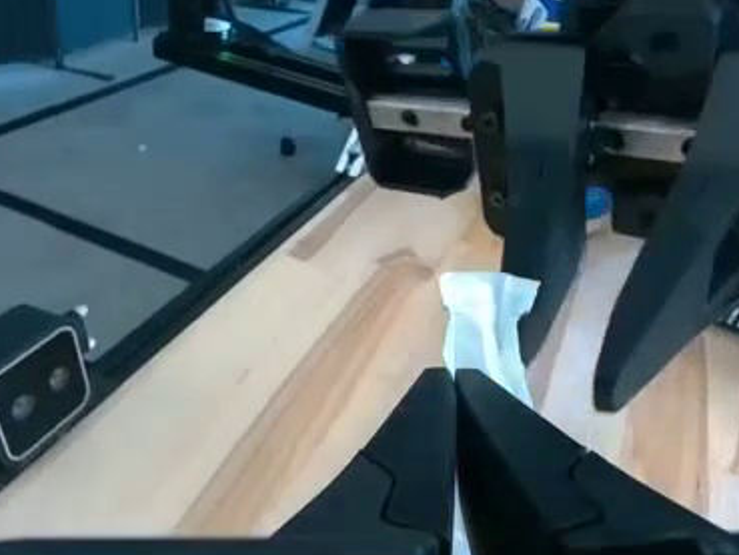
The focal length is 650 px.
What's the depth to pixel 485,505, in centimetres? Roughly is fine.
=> 8 cm
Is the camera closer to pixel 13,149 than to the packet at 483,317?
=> No
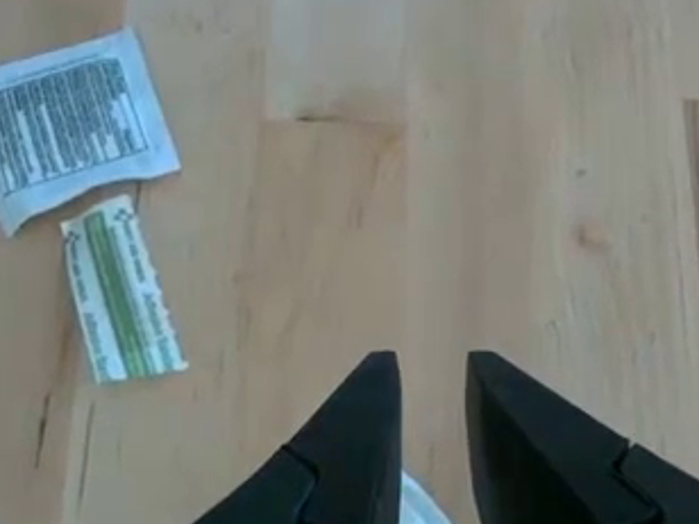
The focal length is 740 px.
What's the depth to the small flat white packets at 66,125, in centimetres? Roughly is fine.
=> 22 cm
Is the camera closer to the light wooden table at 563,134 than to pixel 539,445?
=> No
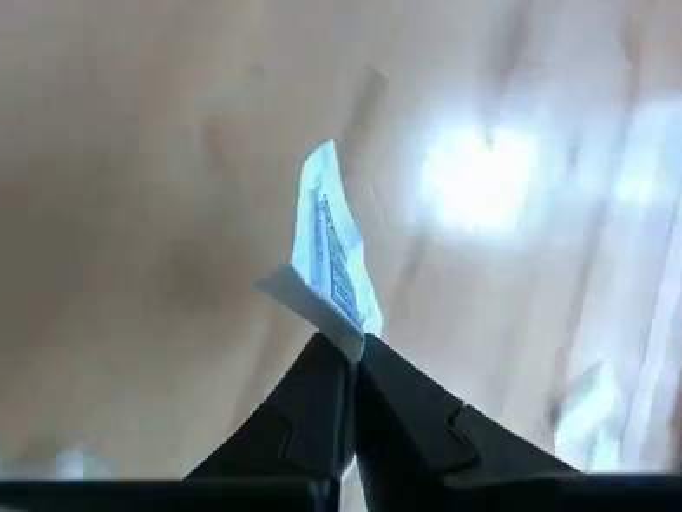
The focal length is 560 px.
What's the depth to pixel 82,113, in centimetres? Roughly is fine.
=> 11 cm
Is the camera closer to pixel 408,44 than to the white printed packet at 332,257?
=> No
